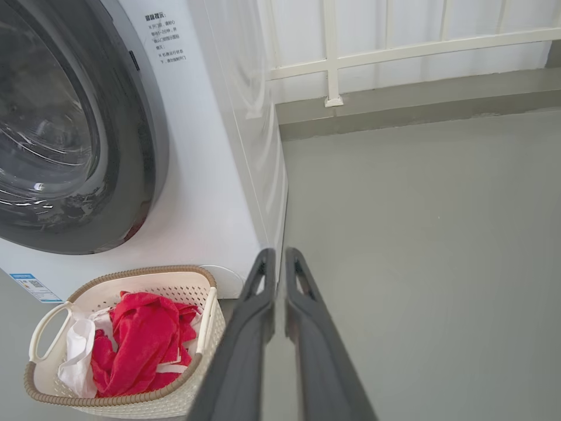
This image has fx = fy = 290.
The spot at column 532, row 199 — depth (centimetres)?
Somewhere near 67.1 centimetres.
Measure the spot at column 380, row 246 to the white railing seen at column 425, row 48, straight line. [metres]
I'd say 0.826 metres.
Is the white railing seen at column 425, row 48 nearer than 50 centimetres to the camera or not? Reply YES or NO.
NO
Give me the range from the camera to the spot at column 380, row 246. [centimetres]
Maybe 64.8 centimetres.
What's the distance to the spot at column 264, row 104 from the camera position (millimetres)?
Looks like 588 millimetres.
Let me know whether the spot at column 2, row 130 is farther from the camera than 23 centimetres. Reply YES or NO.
YES
